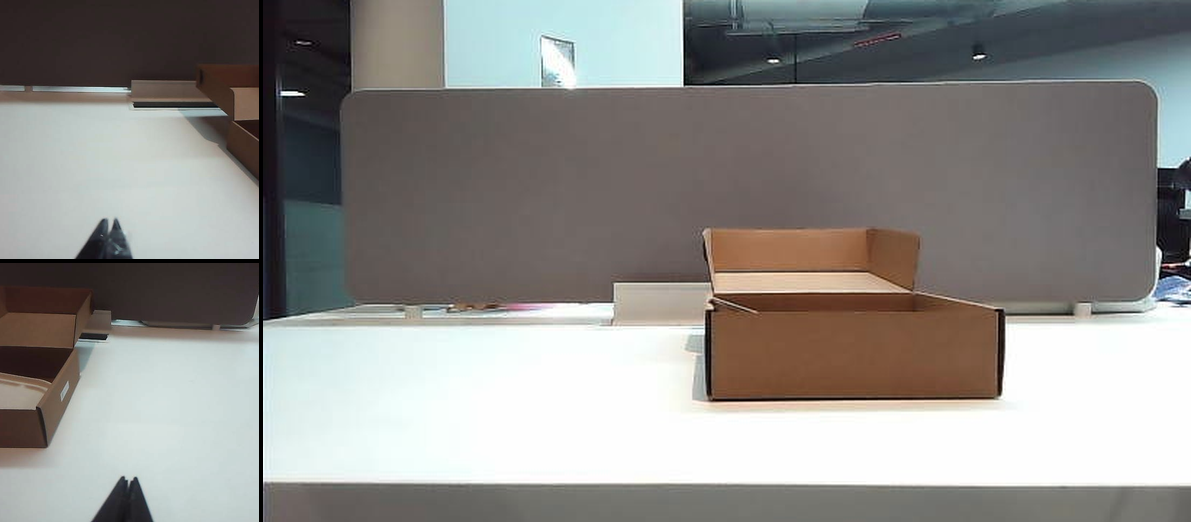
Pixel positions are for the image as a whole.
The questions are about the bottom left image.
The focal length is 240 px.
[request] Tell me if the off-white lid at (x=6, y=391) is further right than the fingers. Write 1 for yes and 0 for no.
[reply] 0
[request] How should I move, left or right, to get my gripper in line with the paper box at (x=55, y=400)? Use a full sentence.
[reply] To line up with the paper box at (x=55, y=400), the gripper must shift left.
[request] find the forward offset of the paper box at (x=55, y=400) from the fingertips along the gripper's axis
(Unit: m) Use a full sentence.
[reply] The forward offset of the paper box at (x=55, y=400) from the gripper's fingertips along the gripper's axis is 0.212 metres.
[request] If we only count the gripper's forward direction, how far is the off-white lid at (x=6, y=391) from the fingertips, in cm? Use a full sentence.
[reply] Looking down the gripper's axis, the fingertips are behind the off-white lid at (x=6, y=391) by 24.9 centimetres.
